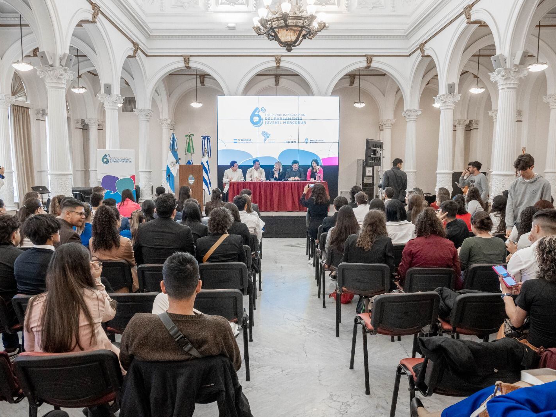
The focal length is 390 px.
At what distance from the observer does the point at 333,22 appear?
1161 centimetres

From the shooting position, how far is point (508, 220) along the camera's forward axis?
4.72m

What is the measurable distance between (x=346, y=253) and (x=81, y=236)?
2575mm

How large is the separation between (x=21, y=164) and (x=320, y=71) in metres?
9.72

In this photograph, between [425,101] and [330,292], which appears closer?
[330,292]

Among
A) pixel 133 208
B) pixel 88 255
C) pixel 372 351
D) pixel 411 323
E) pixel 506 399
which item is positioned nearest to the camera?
pixel 506 399

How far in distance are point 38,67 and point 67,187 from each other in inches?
88.6

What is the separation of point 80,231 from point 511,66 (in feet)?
25.0

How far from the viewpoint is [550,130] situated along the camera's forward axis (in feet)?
36.2

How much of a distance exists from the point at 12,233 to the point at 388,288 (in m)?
2.96

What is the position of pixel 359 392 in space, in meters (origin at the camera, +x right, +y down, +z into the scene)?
(0.57, 1.29, 2.77)

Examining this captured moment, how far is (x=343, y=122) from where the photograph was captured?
16.1 m

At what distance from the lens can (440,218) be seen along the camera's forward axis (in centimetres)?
435

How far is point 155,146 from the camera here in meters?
16.6

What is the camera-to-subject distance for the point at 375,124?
52.9 feet

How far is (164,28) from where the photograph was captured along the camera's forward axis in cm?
1144

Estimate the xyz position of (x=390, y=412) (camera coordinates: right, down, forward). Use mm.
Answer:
(692, 1260, 2435)

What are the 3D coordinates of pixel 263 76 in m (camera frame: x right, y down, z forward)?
(-0.59, -5.16, 15.32)

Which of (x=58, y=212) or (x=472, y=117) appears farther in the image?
(x=472, y=117)

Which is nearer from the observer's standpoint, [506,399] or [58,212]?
[506,399]

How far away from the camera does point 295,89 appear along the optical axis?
1578 centimetres

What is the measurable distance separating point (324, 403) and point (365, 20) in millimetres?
11528

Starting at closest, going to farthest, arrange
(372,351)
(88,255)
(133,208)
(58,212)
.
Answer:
(88,255) < (372,351) < (58,212) < (133,208)
